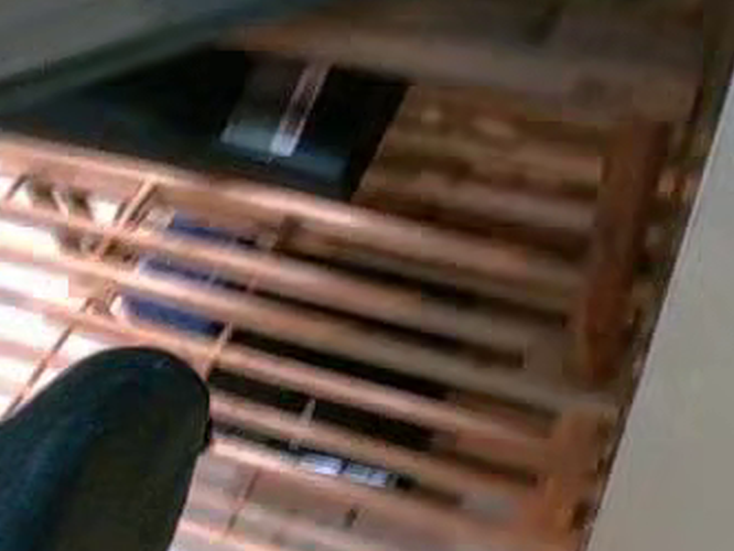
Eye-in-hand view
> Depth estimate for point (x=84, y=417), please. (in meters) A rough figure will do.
0.08 m from the camera.
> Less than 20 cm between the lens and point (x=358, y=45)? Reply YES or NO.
NO.
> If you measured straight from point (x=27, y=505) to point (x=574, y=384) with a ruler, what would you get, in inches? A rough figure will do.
About 15 in apart.
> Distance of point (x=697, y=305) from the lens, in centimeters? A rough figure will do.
The camera is 29 cm from point (x=697, y=305).
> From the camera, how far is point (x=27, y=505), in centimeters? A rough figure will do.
Approximately 7 cm.
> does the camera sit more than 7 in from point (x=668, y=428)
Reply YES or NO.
YES.
